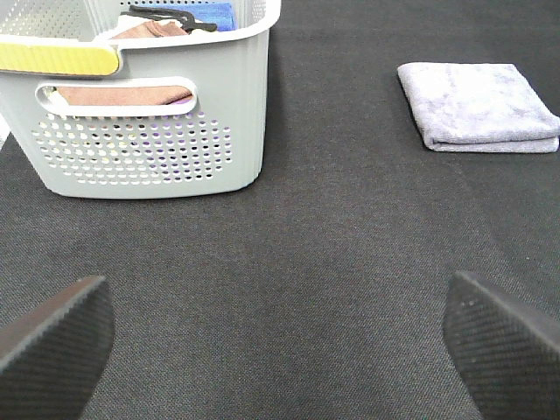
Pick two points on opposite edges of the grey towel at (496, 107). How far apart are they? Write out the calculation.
Physical size ≈ 15.2 cm
Edges: (411, 106), (547, 109)
Apparent size = √((547 − 411)² + (109 − 106)²) = 136 px
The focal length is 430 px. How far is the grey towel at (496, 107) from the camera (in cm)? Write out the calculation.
Distance from the camera = focal length × physical size / apparent size = 430 × 15.2 / 136 = 48.1 cm
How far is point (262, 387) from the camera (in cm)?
32.9
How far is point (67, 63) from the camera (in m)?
0.29
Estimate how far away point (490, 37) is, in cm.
64.8
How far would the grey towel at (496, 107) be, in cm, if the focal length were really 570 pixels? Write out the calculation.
Distance from the camera = focal length × physical size / apparent size = 570 × 15.2 / 136 = 63.7 cm
